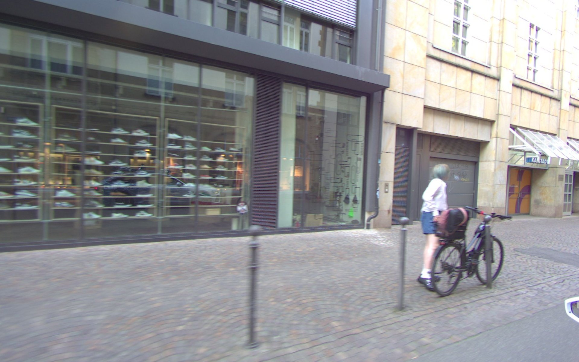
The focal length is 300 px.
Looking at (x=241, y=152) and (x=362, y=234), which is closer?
(x=241, y=152)

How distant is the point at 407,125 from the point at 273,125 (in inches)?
193

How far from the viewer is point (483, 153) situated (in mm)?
12181

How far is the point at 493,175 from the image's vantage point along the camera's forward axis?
11.9m

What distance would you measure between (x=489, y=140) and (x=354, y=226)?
765 cm

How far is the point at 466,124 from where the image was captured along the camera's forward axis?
1132 cm

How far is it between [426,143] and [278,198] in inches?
251

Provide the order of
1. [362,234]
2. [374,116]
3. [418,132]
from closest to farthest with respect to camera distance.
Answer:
[362,234] → [374,116] → [418,132]

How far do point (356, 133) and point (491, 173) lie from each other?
680 centimetres

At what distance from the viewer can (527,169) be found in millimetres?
15219

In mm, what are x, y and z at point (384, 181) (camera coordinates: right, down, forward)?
(2851, -44, 9077)

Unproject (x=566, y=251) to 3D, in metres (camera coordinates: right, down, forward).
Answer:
(6.42, 1.52, 6.93)

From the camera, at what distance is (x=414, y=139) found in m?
10.5

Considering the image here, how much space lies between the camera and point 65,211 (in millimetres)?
6663

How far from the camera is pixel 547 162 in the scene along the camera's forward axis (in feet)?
47.8

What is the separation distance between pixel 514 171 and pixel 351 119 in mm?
10829

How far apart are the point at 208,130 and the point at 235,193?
24.3 ft

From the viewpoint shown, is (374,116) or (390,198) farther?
(390,198)

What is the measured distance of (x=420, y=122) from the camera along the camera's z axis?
967 centimetres

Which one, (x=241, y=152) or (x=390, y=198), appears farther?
(x=390, y=198)

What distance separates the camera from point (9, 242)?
4960 millimetres

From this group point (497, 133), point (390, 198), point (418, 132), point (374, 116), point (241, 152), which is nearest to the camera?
point (241, 152)

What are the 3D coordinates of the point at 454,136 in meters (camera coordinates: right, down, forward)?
(6.33, -1.76, 11.59)
